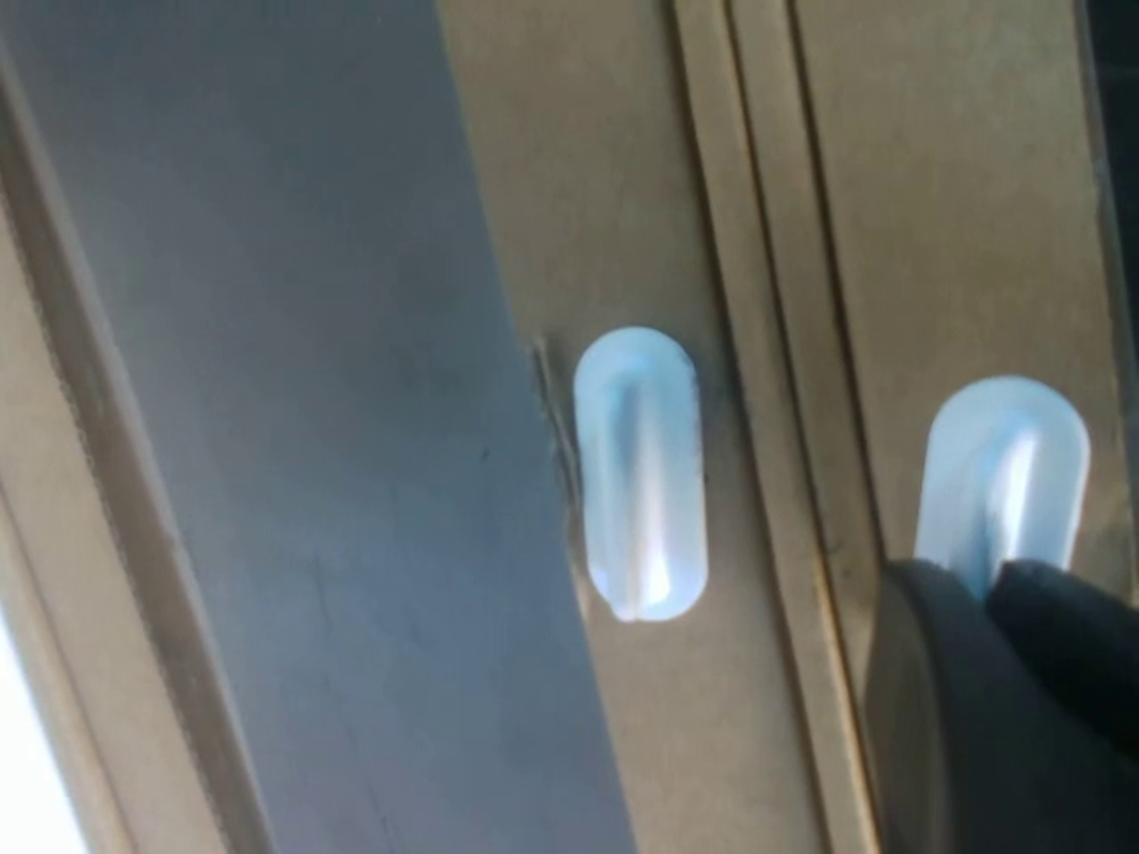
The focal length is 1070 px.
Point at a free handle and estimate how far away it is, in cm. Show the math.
Pixel: (641, 470)
Endpoints: (631, 328), (653, 621)
Apparent span = sqrt((653 - 631)^2 + (621 - 328)^2) = 294 px
True span ≈ 4.1 cm
Depth = focal length * true span / apparent span = 1070 * 4.1 / 294 = 14.9 cm
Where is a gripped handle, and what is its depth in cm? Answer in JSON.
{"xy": [1001, 470], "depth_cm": 11.9}
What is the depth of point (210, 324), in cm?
17.0
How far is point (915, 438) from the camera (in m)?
0.13
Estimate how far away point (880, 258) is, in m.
0.13
